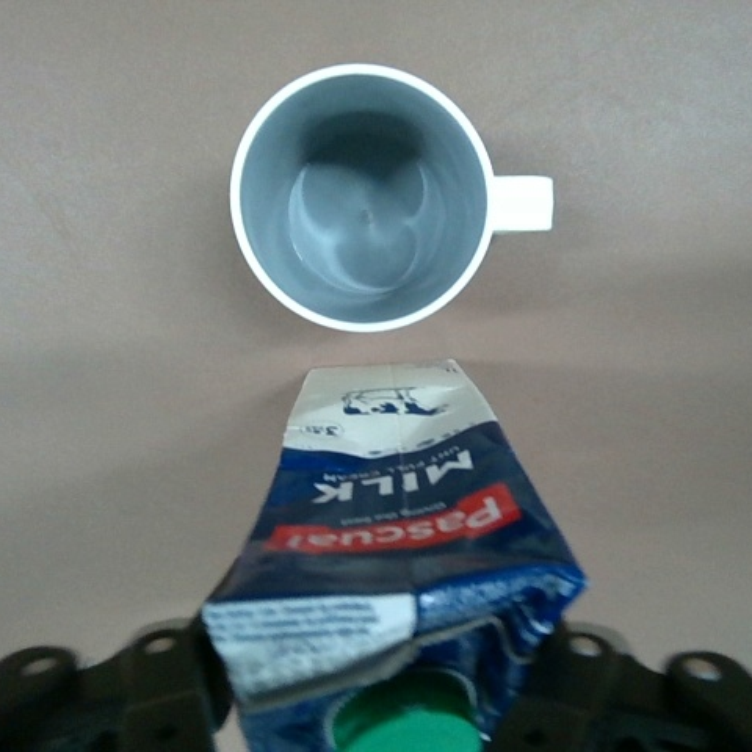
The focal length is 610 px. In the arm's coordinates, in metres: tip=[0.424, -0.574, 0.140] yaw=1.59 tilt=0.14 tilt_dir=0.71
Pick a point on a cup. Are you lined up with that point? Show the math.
Cup: pixel (370, 202)
Where the gripper would land: (380, 455)
Error right in the picture ≈ 0.000 m
Error up in the picture ≈ 0.120 m
Picture right, in the arm's axes = (cos(yaw), sin(yaw)) = (cos(1.59), sin(1.59)) = (-0.019, 1.000)
Picture up, in the arm's axes = (-sin(yaw), cos(yaw)) = (-1.000, -0.019)
Move = error right × picture right + error up × picture up = 0.000 × (-0.019, 1.000) + 0.120 × (-1.000, -0.019) = (-0.120, -0.002) m
Goal = tip + move = (0.424, -0.574) + (-0.120, -0.002) = (0.304, -0.576) m
Length of the move = √((-0.120)² + (-0.002)²) = 0.120 m
Lined up (within 0.02 m)? 0.120 ≥ 0.02, so no
